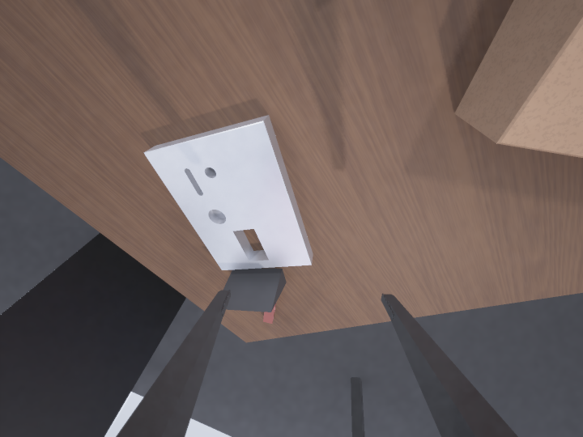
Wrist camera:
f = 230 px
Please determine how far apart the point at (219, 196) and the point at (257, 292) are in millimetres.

100 mm.

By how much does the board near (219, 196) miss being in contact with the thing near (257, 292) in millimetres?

12 mm.

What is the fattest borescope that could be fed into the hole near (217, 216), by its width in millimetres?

15 mm.

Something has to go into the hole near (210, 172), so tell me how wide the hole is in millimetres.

9 mm.

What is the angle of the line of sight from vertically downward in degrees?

39°.

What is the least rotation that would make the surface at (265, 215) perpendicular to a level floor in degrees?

90°.

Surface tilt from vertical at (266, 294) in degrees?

0°.

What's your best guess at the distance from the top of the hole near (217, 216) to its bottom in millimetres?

8 mm.

